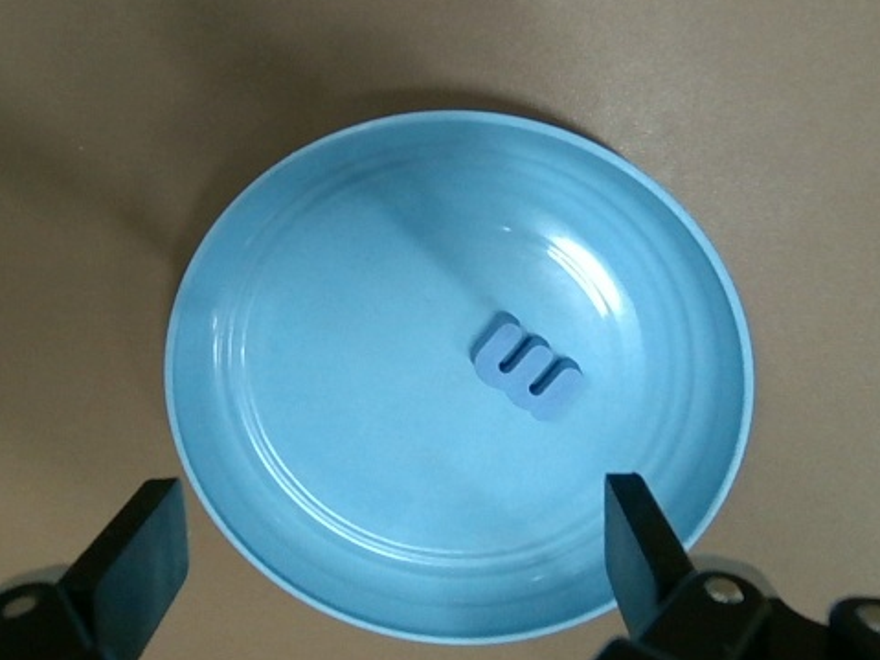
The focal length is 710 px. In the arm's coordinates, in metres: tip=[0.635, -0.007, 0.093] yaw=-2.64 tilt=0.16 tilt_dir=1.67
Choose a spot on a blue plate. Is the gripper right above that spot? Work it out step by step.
Blue plate: at (452, 315)
Going straight down, the gripper lands at: (425, 329)
Error right in the image ≈ 0.010 m
Error up in the image ≈ 0.006 m
Image right, in the arm's axes = (cos(yaw), sin(yaw)) = (cos(-2.64), sin(-2.64)) = (-0.877, -0.481)
Image up, in the arm's axes = (-sin(yaw), cos(yaw)) = (0.481, -0.877)
Move = error right × image right + error up × image up = 0.010 × (-0.877, -0.481) + 0.006 × (0.481, -0.877) = (-0.006, -0.010) m
New position = tip + move = (0.635, -0.007) + (-0.006, -0.010) = (0.629, -0.017) m
Length of the move = √((-0.006)² + (-0.010)²) = 0.012 m
Lined up (within 0.02 m)? 0.012 < 0.02, so yes
